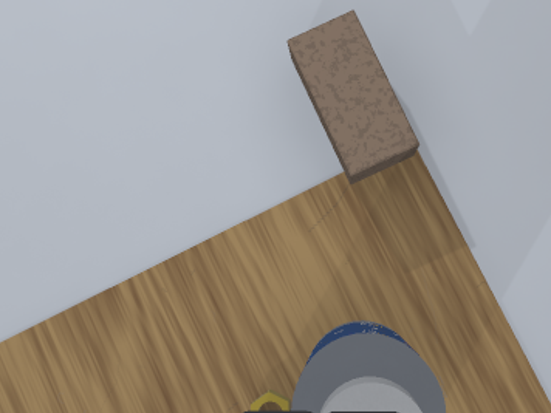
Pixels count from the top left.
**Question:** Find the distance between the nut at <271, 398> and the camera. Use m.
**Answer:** Approx. 0.331m

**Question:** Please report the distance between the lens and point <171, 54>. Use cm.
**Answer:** Approx. 35.9cm

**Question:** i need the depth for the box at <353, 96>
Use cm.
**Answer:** Approx. 31.6cm

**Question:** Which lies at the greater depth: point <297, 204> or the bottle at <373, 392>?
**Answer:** Point <297, 204>

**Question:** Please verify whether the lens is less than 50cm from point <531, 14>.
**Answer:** Yes

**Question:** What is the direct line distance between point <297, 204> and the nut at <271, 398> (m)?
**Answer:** Approx. 0.084m

